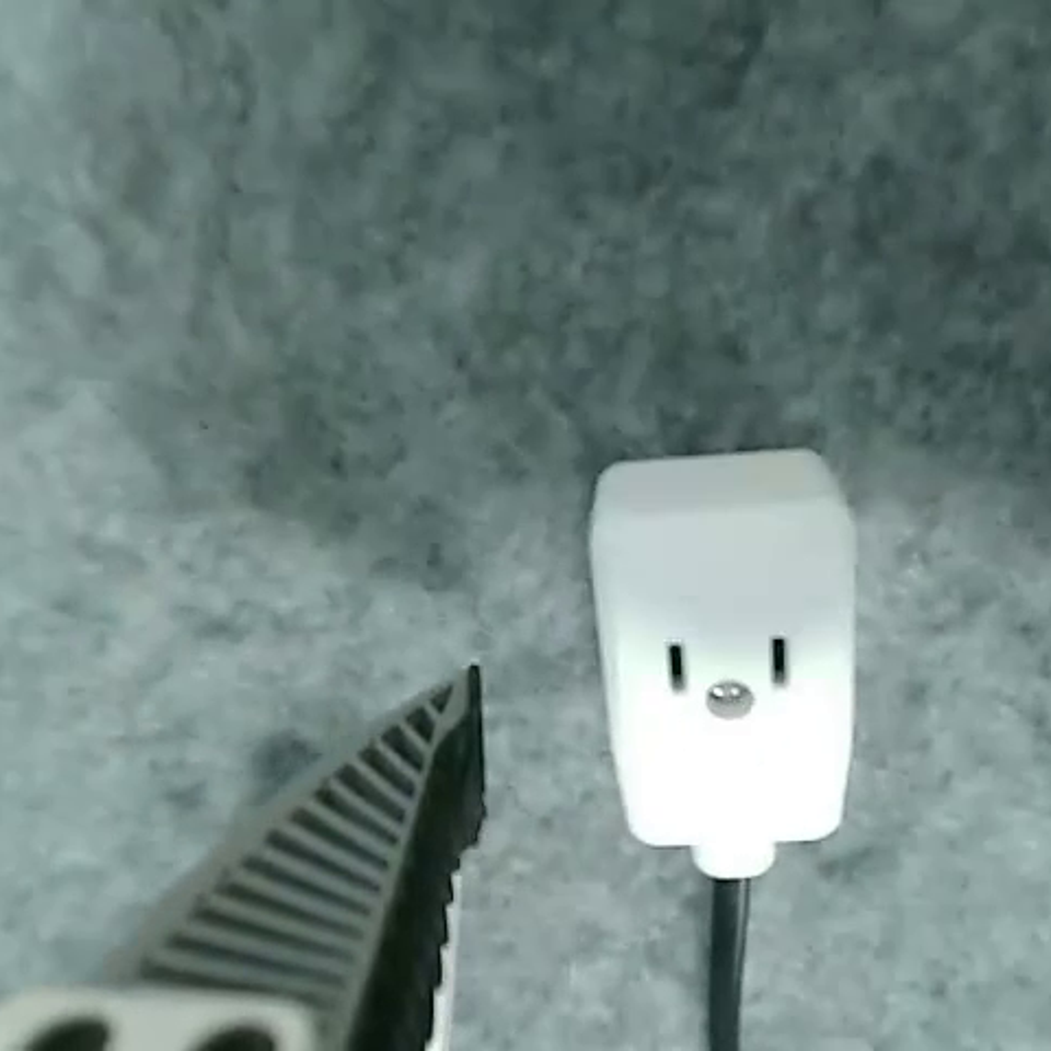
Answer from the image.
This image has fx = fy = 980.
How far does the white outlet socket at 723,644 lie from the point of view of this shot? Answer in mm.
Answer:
119 mm
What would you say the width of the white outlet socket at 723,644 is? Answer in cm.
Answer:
3.0 cm
